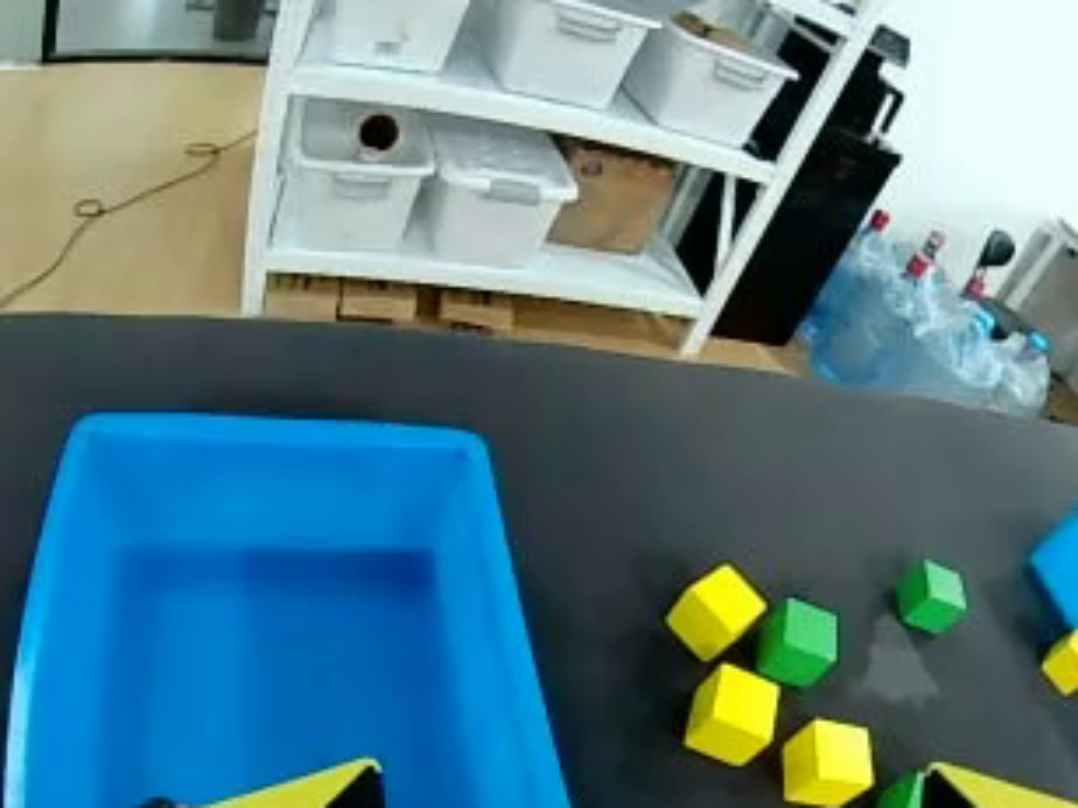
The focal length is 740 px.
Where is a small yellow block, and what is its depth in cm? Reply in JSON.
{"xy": [831, 753], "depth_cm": 30.9}
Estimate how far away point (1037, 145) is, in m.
2.118
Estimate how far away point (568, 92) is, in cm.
129.5
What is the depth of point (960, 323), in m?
1.789
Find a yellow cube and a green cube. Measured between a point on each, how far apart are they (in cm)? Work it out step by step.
Yellow cube: at (736, 708), depth ≈ 30.6 cm
Green cube: at (799, 645), depth ≈ 34.6 cm
Difference in the image plane ≈ 4.0 cm
Depth difference = 34.6 − 30.6 = 4.0 cm
Total distance = √(difference in the image plane² + depth difference²) = √(4.0² + 4.0²) = 5.7 cm
